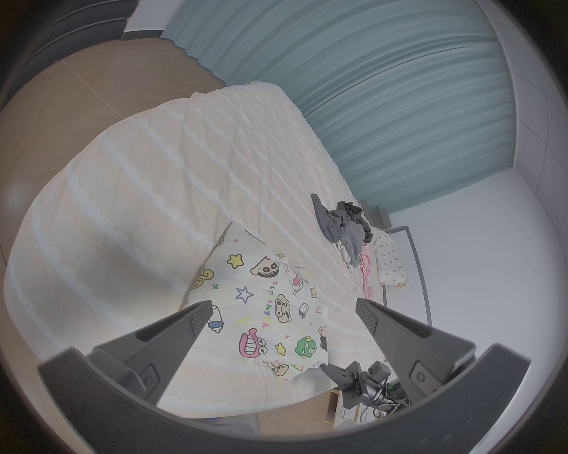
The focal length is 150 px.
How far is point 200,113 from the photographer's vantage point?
28.4 centimetres

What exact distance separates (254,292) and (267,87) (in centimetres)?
101.9

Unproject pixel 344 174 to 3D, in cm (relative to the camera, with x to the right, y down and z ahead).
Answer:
(69.7, -59.5, 161.9)

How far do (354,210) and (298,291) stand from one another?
669 mm

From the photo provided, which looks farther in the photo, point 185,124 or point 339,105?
point 339,105

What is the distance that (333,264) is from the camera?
57.0 centimetres

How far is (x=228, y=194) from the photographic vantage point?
291 mm

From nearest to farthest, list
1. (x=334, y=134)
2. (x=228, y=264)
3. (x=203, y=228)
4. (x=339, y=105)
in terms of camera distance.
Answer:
1. (x=228, y=264)
2. (x=203, y=228)
3. (x=339, y=105)
4. (x=334, y=134)

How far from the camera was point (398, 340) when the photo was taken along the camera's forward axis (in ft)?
0.159

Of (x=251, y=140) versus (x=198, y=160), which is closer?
(x=198, y=160)

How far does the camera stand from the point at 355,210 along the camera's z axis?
0.808 metres

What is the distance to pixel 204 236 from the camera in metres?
0.229

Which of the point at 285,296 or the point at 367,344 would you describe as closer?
the point at 285,296

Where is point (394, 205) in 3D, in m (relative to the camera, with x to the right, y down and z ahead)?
(1.542, -0.296, 1.831)

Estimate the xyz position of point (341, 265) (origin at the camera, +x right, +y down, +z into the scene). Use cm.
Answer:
(25.4, 16.7, 63.4)

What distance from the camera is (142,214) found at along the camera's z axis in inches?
6.33

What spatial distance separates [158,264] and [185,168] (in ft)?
0.546

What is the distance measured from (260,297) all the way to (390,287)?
1717mm

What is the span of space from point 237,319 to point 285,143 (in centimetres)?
60.3

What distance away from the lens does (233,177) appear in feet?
1.029

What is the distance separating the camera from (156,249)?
0.543 feet

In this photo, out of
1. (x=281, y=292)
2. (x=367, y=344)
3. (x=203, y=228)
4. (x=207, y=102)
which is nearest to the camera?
(x=203, y=228)

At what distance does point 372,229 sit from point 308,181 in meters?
1.316
